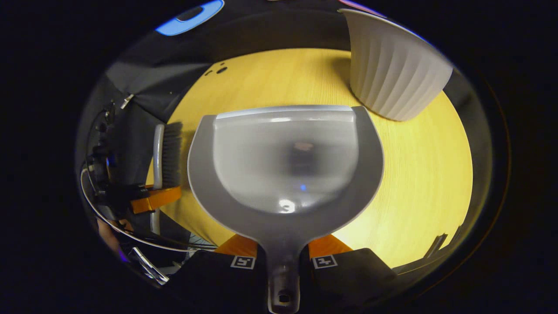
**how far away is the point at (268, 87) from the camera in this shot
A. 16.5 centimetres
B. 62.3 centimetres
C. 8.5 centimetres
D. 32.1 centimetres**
D

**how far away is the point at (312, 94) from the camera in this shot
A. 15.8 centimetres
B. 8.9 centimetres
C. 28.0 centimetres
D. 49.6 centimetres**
C

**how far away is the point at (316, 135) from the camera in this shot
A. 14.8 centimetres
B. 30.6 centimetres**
A

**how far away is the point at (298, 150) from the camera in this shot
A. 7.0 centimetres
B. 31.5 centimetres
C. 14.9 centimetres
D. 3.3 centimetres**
C

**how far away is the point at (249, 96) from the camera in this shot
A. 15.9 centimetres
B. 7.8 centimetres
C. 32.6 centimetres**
C

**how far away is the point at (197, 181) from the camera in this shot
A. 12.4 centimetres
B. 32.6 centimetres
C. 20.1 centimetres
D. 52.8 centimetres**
A

